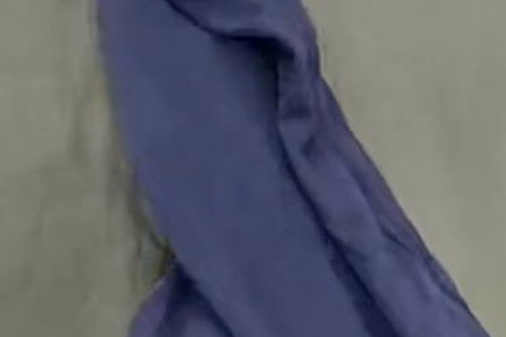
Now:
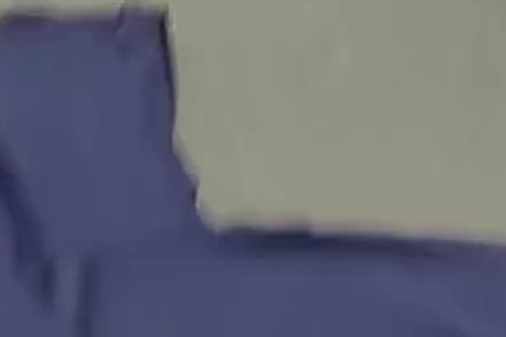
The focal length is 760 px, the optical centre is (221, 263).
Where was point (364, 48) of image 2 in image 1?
out of view
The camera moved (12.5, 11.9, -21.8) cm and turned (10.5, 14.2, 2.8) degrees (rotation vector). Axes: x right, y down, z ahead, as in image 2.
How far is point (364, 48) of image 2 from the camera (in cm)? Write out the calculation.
Match in image 1: out of view, so can't triangulate
Depth ≈ 65.5 cm
